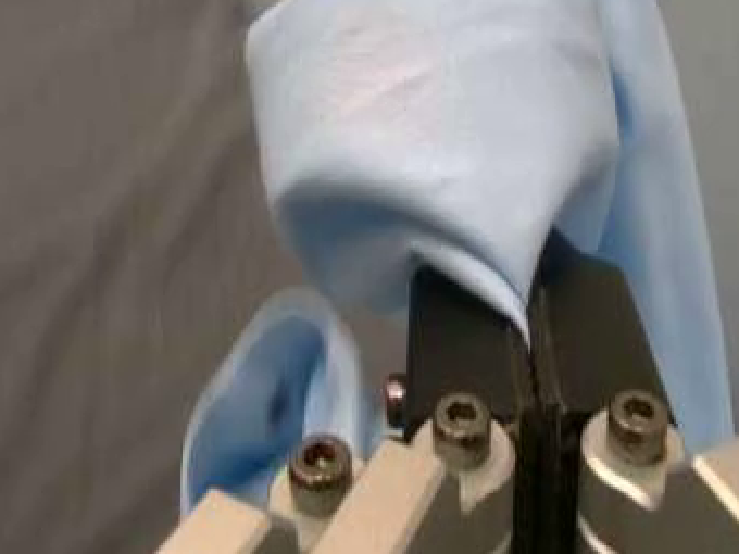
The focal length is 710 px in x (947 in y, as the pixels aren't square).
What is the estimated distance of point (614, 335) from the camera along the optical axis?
107 mm

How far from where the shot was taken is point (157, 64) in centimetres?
58.4

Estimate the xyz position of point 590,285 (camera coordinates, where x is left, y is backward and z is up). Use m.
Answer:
(-0.038, -0.118, -0.001)

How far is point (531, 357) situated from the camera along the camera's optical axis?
0.355 ft

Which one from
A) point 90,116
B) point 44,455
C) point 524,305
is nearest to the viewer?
point 524,305

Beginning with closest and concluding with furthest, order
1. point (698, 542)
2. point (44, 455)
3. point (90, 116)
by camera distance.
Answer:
1. point (698, 542)
2. point (44, 455)
3. point (90, 116)

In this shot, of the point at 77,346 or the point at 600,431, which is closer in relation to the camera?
the point at 600,431

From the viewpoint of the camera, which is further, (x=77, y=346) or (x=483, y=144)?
(x=77, y=346)

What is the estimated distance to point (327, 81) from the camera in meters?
0.131

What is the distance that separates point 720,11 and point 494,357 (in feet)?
1.283

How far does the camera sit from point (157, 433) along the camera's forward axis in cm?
39.2

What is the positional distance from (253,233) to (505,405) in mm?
405

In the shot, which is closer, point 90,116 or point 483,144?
point 483,144

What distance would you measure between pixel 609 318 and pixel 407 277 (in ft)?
0.120

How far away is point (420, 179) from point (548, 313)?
0.090 feet

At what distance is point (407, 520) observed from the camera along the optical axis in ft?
0.247

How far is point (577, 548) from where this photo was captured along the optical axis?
9.6cm

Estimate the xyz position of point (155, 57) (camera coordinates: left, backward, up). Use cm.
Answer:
(17.3, -58.9, 13.4)

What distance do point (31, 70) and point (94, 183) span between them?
114 mm

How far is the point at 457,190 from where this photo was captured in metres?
0.117

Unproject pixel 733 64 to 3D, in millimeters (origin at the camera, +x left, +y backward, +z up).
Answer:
(-227, -417, 100)

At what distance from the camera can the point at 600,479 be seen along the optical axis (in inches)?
3.45

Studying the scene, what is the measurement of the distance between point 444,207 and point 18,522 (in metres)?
0.315
